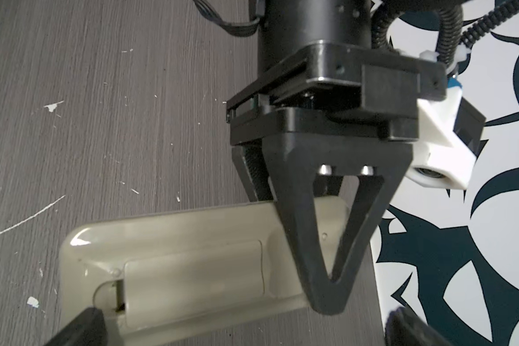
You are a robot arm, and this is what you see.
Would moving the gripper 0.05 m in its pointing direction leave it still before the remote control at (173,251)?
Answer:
No
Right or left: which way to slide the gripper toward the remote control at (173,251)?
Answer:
Hmm, left.
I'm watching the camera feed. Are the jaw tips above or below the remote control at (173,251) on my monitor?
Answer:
The jaw tips appear below the remote control at (173,251) in the camera image.
